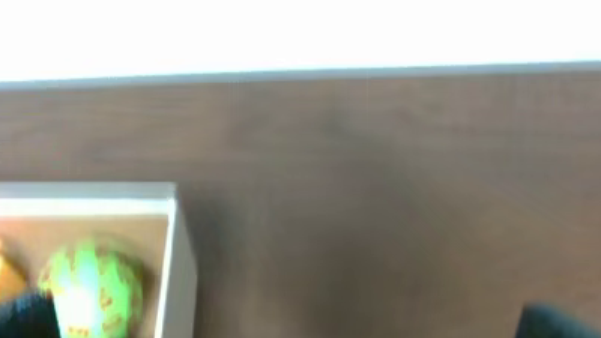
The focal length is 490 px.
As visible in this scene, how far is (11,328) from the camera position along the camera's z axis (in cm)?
8.1

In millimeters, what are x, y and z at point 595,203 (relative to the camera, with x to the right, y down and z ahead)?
(258, 30, 433)

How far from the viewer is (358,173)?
1.453 ft

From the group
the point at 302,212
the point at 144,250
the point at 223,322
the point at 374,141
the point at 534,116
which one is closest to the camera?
the point at 144,250

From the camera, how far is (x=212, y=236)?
15.58 inches

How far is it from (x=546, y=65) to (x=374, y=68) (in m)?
0.194

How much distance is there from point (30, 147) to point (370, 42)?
0.341 meters

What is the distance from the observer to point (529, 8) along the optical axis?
0.472m

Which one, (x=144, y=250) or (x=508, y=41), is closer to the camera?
(x=144, y=250)

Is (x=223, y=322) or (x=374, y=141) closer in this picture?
(x=223, y=322)

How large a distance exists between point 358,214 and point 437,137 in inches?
4.87

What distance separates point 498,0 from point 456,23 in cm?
4.1

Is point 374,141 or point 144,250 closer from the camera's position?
point 144,250

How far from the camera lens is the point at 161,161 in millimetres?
442

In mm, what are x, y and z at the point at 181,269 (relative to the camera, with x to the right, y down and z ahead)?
(-73, 62, 298)

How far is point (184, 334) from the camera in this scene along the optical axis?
1.010 ft

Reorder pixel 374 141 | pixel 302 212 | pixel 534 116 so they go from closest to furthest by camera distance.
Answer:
pixel 302 212 < pixel 374 141 < pixel 534 116

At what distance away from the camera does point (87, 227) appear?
296 mm

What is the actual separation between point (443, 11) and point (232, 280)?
0.314m

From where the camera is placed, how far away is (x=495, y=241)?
1.327 feet

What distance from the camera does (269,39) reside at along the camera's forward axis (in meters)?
0.468

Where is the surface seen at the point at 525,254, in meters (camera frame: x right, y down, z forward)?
(0.180, 0.069, 0.397)

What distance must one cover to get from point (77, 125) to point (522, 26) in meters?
0.449
